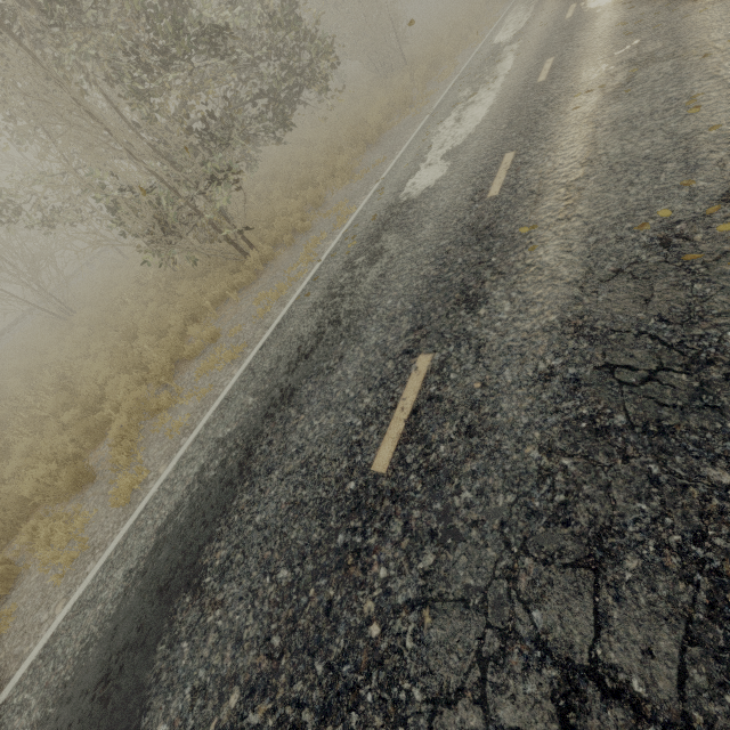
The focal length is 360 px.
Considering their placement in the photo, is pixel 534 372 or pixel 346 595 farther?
pixel 534 372

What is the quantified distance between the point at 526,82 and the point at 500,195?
5424mm

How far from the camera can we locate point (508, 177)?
6.20 m

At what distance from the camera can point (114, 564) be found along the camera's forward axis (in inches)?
182

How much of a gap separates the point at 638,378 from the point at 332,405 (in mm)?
3069

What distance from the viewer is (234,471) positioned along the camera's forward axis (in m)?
4.61

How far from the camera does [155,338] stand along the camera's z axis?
1006 cm

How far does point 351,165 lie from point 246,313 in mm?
7134

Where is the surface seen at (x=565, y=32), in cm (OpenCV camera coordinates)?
(556, -924, 1014)

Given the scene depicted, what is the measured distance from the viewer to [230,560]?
12.1ft

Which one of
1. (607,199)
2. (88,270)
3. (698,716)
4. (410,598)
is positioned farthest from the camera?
(88,270)

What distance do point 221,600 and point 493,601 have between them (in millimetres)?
2496

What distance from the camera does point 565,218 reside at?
477 cm

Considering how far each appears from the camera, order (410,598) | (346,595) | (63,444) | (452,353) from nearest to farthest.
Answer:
(410,598), (346,595), (452,353), (63,444)

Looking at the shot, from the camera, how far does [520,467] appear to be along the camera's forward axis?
2.95m

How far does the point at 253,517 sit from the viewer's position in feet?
12.9

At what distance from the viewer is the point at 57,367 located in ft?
38.7

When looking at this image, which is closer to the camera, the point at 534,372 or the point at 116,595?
the point at 534,372

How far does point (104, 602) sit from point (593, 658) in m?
4.95

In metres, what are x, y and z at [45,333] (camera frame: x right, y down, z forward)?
(-15.59, -1.53, 17.78)

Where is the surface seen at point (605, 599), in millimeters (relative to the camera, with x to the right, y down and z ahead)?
(1456, 1421, 2213)

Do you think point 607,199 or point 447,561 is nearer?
point 447,561

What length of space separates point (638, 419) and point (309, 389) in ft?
11.7
